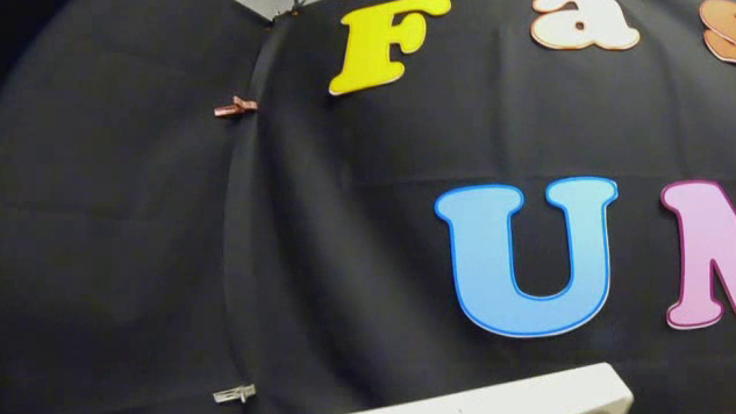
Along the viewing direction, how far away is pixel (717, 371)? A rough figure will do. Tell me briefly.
About 376 mm from the camera.

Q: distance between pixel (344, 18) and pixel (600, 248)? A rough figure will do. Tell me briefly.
It comes to 922 mm.

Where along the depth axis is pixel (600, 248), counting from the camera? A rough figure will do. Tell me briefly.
I'd say 539 mm.

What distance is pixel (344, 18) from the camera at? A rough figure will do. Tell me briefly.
Depth: 925 mm.

